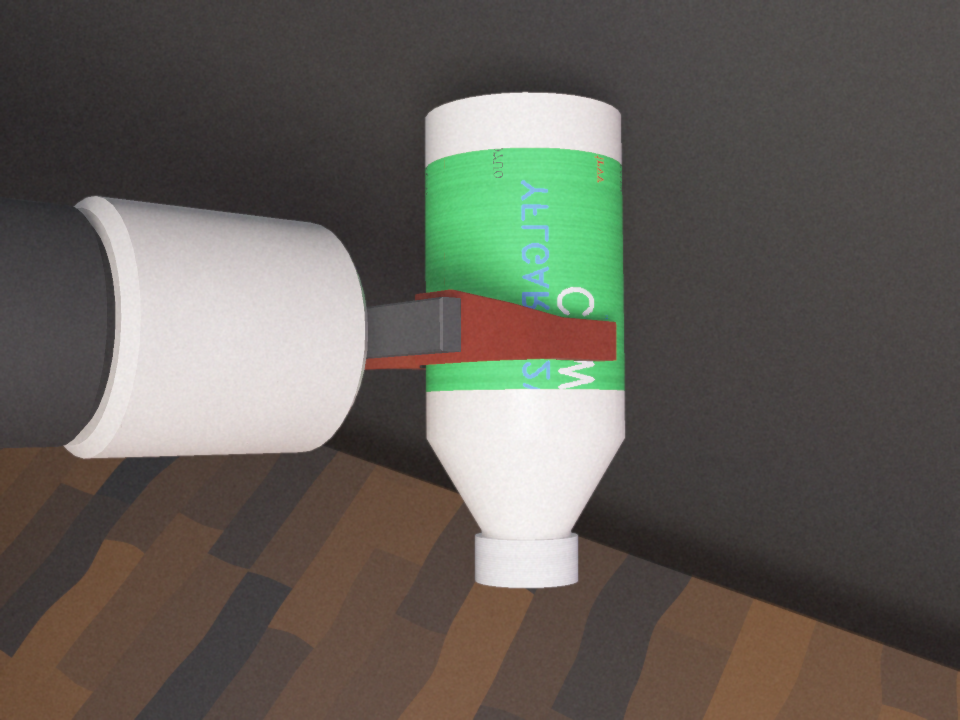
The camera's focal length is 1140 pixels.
**Question:** How far back from the bottle @ x=548, y=253 is point x=40, y=18 along the optical axis, in cm? Number only.
**Answer:** 21.0

**Question:** How far back from point x=165, y=428 is point x=607, y=297 along the optical axis, in cm? Number only.
**Answer:** 7.6

**Question:** what is distance of point x=317, y=296 to the camera
[cm] Number only.
**Answer:** 25.6

